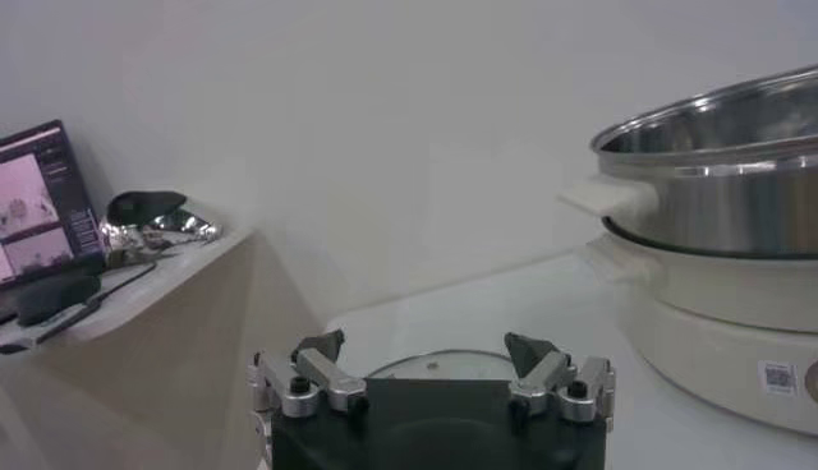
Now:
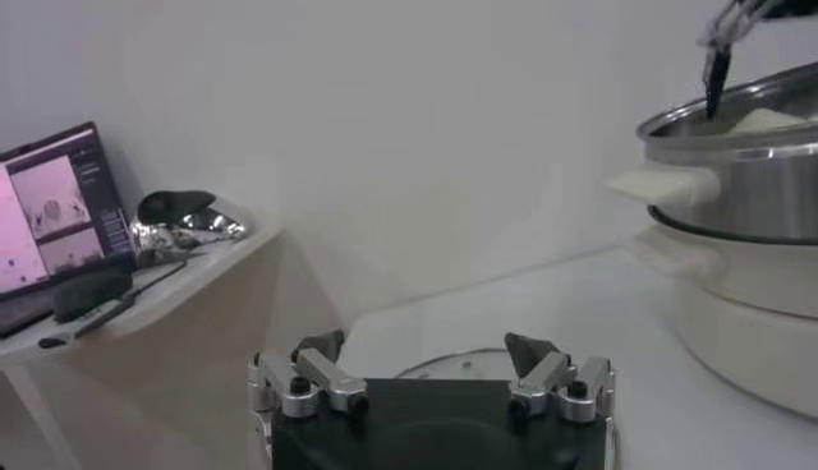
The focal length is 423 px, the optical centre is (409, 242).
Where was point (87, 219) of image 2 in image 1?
[55, 218]
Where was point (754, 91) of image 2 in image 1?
[705, 105]
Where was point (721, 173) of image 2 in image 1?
[659, 188]
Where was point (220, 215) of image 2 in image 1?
[192, 216]
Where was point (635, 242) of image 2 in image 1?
[587, 249]
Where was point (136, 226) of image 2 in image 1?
[105, 227]
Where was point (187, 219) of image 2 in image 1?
[158, 220]
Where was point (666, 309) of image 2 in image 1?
[624, 311]
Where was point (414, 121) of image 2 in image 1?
[387, 125]
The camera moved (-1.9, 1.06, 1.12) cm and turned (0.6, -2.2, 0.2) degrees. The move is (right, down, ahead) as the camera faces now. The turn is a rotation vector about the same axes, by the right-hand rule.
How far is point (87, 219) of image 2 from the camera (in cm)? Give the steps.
In image 1: (55, 218)
Lens distortion: small
With the camera's turn undone = (55, 218) rotated by (-0.6, 2.2, -0.2) degrees = (82, 224)
Disparity in x = 82 - 87 = -5 px, too small to triangulate
Estimated depth ≈ 71.4 cm
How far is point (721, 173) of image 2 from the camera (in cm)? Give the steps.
In image 1: (659, 188)
Lens distortion: small
With the camera's turn undone = (659, 188) rotated by (-0.6, 2.2, -0.2) degrees = (681, 190)
Disparity in x = 681 - 721 = -40 px
Pixels from centre = 681 - 409 = 272 px
Depth = (focal length * move right - pixels from centre * move ahead) / disparity = (423 * (-1.9) - 272 * 1.12) / (-40) = (-803.7 - 304.64) / (-40) = -1108.34 / (-40) = 27.7 cm
